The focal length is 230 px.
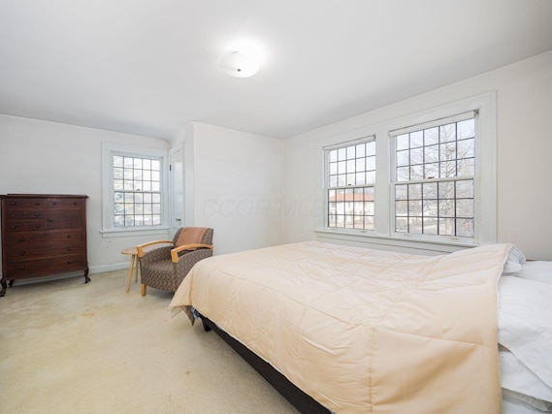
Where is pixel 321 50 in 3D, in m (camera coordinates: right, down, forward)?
(0.39, -1.37, 2.03)

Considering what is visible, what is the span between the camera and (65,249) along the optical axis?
3281 mm

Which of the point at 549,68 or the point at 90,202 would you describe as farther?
the point at 90,202

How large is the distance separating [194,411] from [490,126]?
3553 mm

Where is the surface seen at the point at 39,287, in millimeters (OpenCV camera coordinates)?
(-3576, 1213, 3220)

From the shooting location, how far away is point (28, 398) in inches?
53.3

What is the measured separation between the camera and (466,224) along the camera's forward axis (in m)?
2.73

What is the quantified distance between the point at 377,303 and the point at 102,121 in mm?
4526

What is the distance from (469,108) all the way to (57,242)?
18.4 feet

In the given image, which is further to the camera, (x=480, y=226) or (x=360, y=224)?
(x=360, y=224)

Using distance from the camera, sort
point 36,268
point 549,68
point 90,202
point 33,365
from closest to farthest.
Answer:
point 33,365, point 549,68, point 36,268, point 90,202

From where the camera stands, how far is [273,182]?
4660 millimetres

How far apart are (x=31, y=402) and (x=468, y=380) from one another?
231 cm

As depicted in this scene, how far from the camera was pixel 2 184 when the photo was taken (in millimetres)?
3214

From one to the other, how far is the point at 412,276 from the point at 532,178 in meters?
1.78

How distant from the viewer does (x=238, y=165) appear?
163 inches

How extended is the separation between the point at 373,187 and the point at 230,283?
8.70 ft

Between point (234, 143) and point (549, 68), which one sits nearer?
point (549, 68)

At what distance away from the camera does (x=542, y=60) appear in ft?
7.27

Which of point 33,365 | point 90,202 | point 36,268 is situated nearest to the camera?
point 33,365

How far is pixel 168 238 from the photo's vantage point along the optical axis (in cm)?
468

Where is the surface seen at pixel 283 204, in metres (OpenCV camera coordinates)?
(0.14, -0.06, 4.79)

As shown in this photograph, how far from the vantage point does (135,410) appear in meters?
1.31
